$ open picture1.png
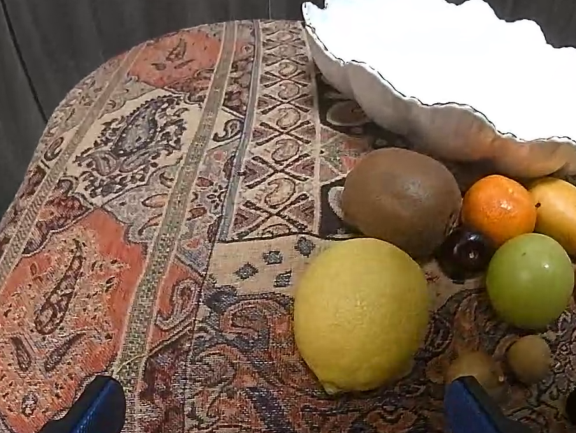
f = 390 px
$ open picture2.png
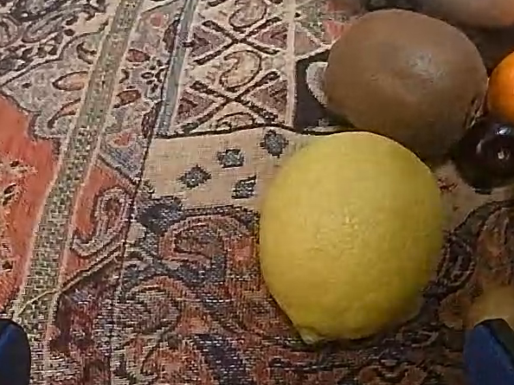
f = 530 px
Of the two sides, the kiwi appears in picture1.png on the right.
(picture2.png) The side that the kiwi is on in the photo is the right.
